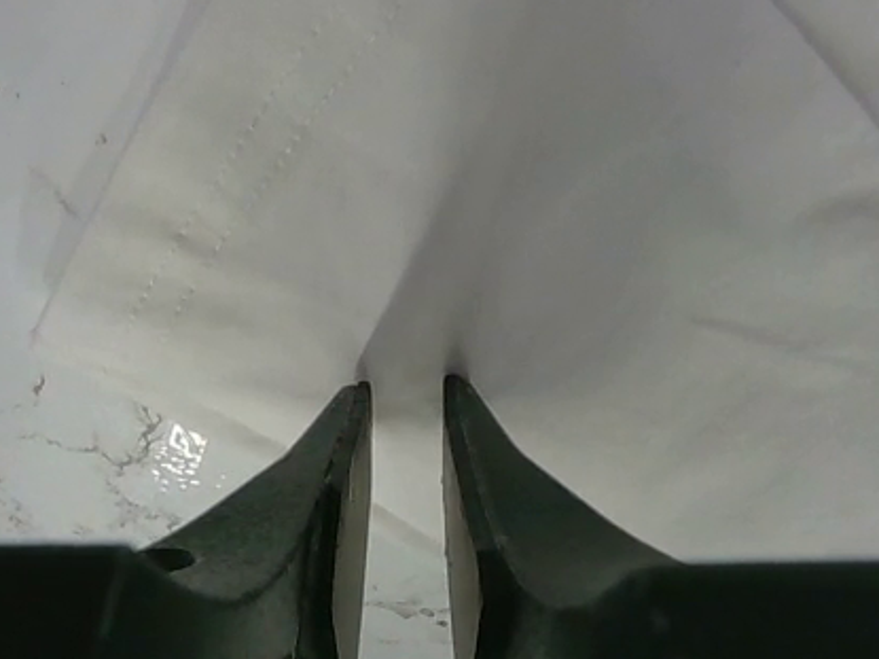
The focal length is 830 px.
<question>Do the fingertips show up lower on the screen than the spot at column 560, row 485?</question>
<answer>no</answer>
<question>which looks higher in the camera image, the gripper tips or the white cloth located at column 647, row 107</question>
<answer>the white cloth located at column 647, row 107</answer>
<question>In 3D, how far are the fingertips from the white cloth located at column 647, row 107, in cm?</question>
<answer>6.6</answer>
